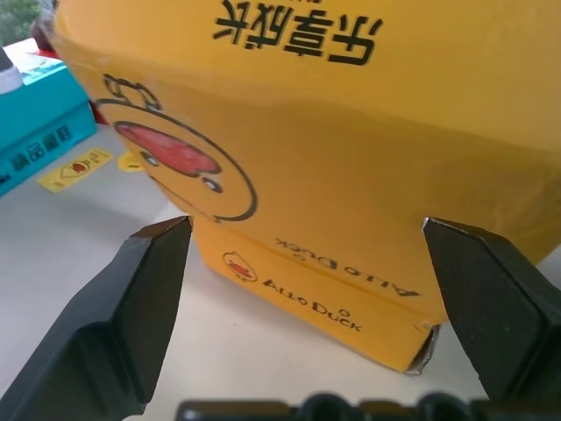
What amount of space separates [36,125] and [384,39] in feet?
1.177

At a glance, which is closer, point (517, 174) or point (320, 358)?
point (517, 174)

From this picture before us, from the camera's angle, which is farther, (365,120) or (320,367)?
(320,367)

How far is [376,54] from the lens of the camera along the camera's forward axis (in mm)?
82

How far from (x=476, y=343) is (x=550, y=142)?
0.047m

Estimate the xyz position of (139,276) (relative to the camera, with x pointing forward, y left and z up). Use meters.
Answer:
(0.069, 0.028, -0.013)

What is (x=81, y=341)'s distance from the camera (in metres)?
0.058

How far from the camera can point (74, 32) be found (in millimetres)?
119

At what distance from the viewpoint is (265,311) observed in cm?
23.7

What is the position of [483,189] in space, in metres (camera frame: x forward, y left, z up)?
(0.087, -0.051, 0.005)

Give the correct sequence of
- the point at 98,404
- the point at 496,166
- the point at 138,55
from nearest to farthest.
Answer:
the point at 98,404, the point at 496,166, the point at 138,55

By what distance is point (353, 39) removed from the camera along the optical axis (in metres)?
0.084

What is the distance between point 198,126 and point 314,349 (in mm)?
162

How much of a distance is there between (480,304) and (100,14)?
14.2cm

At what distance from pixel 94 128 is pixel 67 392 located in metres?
0.407

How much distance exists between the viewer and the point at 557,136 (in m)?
0.073

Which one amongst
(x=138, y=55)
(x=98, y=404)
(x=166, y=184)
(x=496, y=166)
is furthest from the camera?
(x=166, y=184)

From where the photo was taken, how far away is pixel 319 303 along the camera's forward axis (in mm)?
199

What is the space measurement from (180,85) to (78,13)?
0.049 m

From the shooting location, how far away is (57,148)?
0.364 m

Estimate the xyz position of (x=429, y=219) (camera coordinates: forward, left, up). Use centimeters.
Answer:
(9.7, -4.2, -0.2)

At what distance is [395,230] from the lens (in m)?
0.108

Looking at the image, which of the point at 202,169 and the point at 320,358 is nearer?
the point at 202,169
